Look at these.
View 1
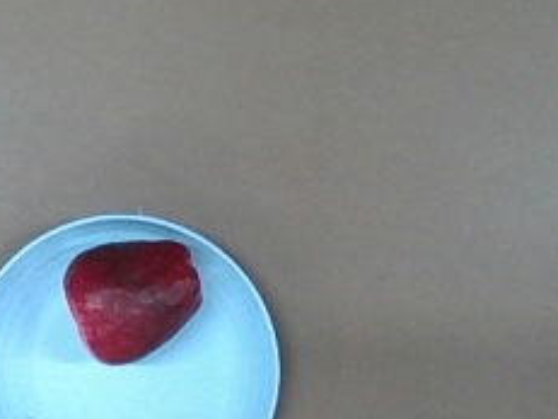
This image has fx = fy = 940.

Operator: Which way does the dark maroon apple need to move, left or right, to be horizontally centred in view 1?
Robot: Right.
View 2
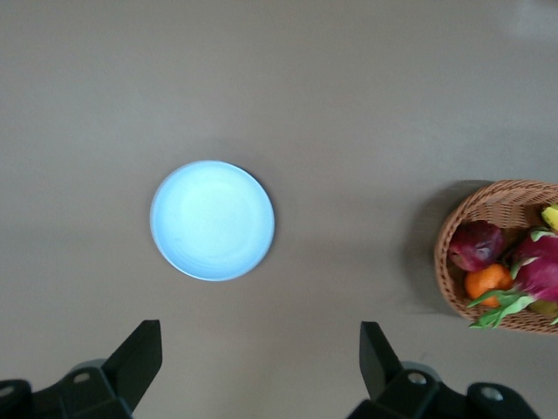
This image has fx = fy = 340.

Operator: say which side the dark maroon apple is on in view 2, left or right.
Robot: Right.
